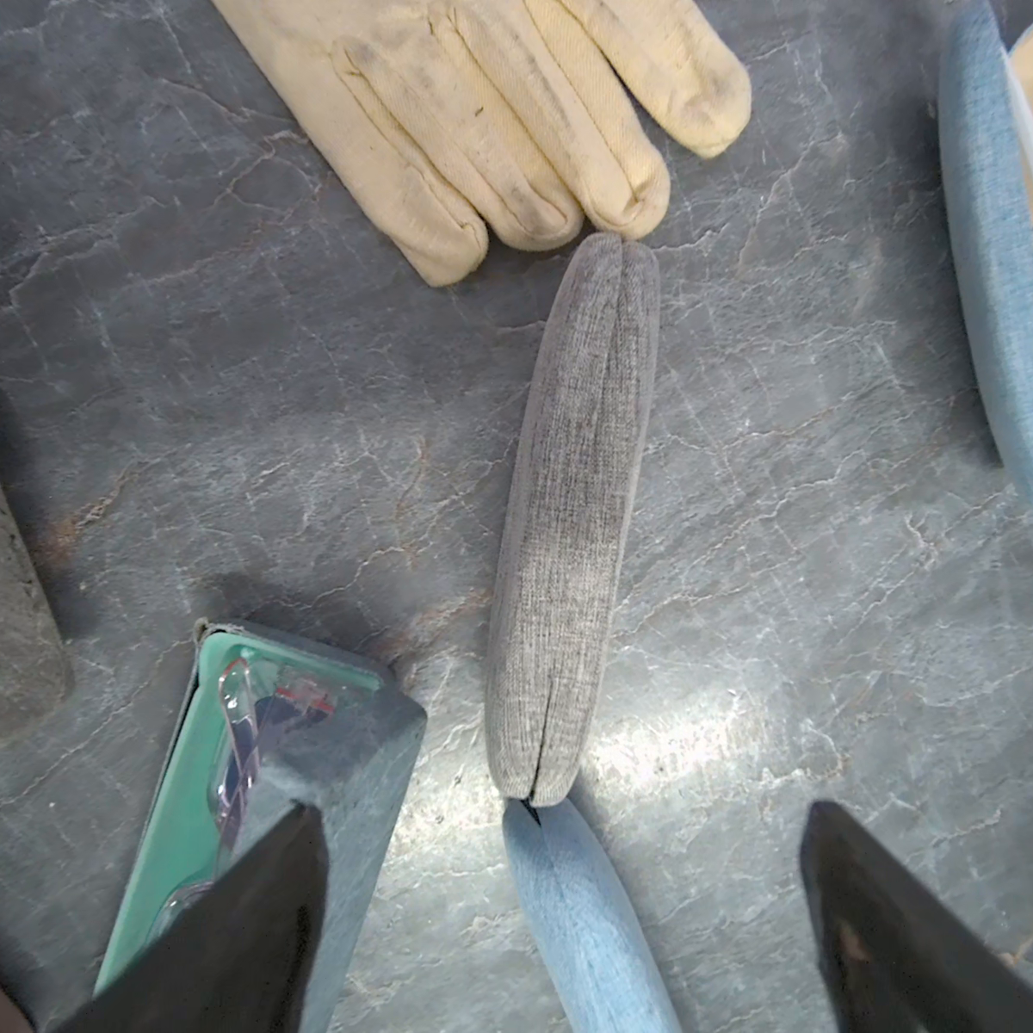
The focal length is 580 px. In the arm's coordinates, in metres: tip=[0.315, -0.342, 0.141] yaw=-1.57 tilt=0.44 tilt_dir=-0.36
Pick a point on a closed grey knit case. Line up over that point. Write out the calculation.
Closed grey knit case: pixel (572, 509)
Where the gripper would land: (513, 691)
Gap right in the image ≈ 0.017 m
Gap up in the image ≈ 0.047 m
Image right, in the arm's axes = (cos(yaw), sin(yaw)) = (cos(-1.57), sin(-1.57)) = (0.001, -1.000)
Image up, in the arm's axes = (-sin(yaw), cos(yaw)) = (1.000, 0.001)
Move = gap right * image right + gap up * image up = 0.017 * (0.001, -1.000) + 0.047 * (1.000, 0.001) = (0.047, -0.017) m
Goal = tip + move = (0.315, -0.342) + (0.047, -0.017) = (0.362, -0.359) m
Length of the move = sqrt(0.047^2 + (-0.017)^2) = 0.050 m
Already lined up (within 0.02 m)? 0.050 >= 0.02, so no
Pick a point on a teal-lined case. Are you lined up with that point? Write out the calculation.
Teal-lined case: pixel (183, 804)
Where the gripper would land: (513, 691)
Gap right in the image ≈ -0.107 m
Gap up in the image ≈ -0.048 m
Image right, in the arm's axes = (cos(yaw), sin(yaw)) = (cos(-1.57), sin(-1.57)) = (0.001, -1.000)
Image up, in the arm's axes = (-sin(yaw), cos(yaw)) = (1.000, 0.001)
Move = gap right * image right + gap up * image up = -0.107 * (0.001, -1.000) + (-0.048) * (1.000, 0.001) = (-0.048, 0.107) m
Goal = tip + move = (0.315, -0.342) + (-0.048, 0.107) = (0.267, -0.235) m
Length of the move = sqrt((-0.048)^2 + 0.107^2) = 0.117 m
Lined up (within 0.02 m)? 0.117 >= 0.02, so no
